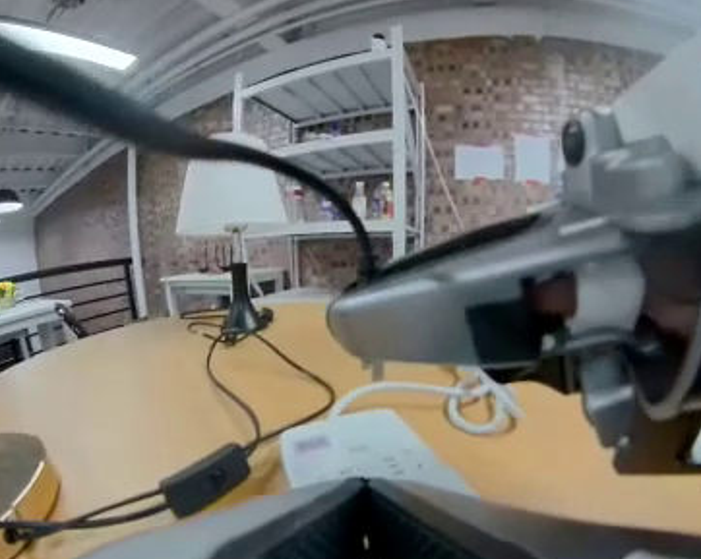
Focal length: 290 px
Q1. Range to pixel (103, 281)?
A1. 268.2 centimetres

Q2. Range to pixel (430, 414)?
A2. 22.9 centimetres

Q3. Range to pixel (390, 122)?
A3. 175.3 centimetres

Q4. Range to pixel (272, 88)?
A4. 141.1 centimetres

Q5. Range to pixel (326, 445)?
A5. 16.3 centimetres

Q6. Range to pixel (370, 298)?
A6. 9.5 centimetres

